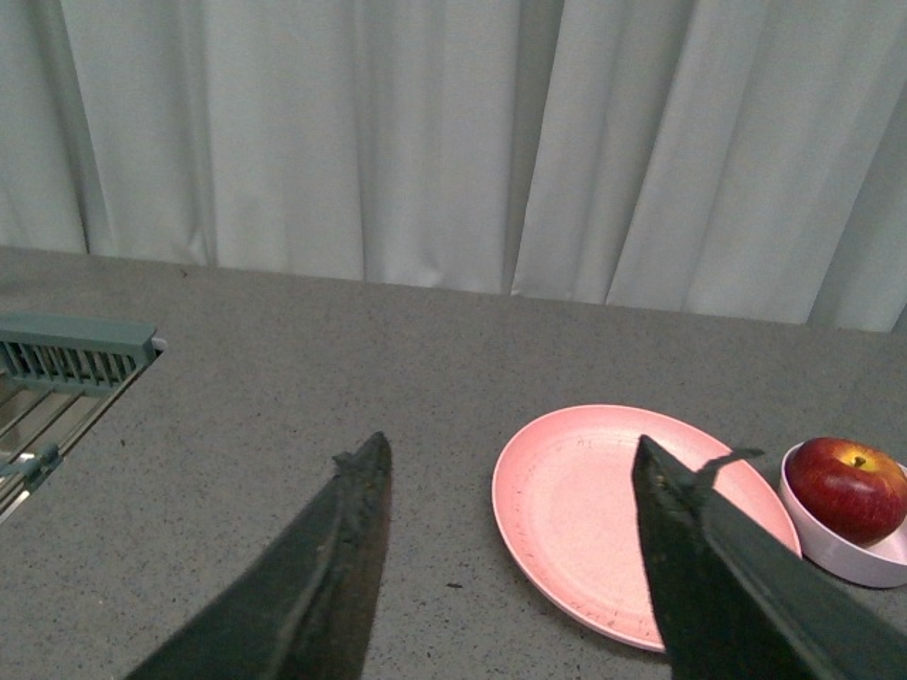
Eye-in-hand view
left-right and up-down from the tool axis to the apple: right by 28.3 centimetres, then down by 22.5 centimetres
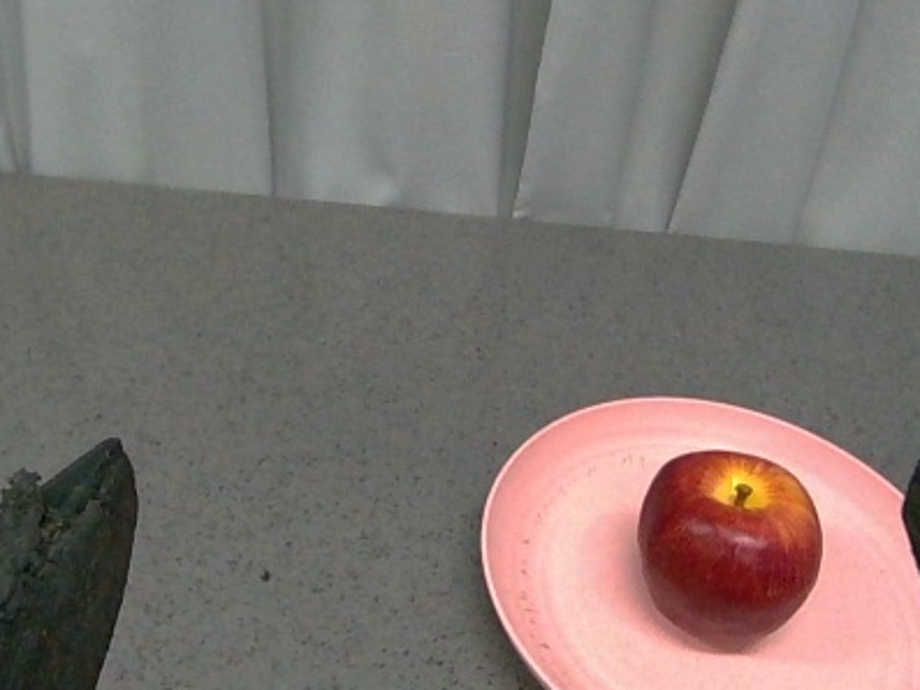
left-right and up-down from the tool axis to the apple: right by 11.7 centimetres, then down by 20.6 centimetres
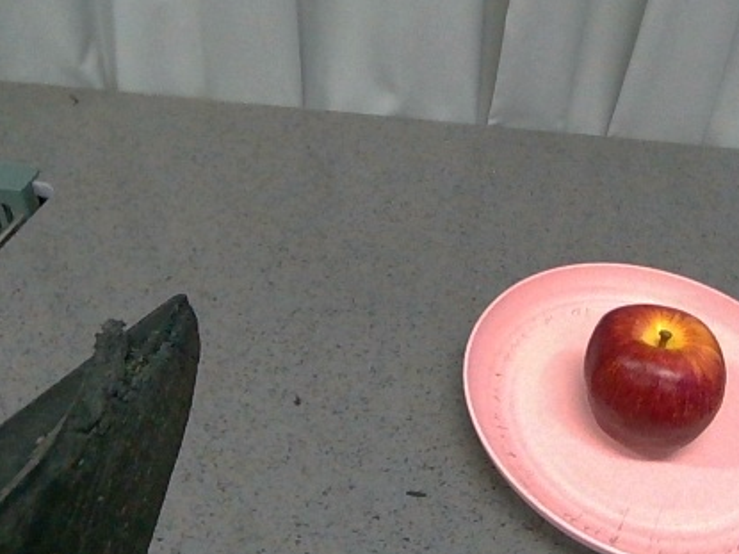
left-right and up-down from the tool axis to the apple: right by 11.7 centimetres, then down by 20.5 centimetres
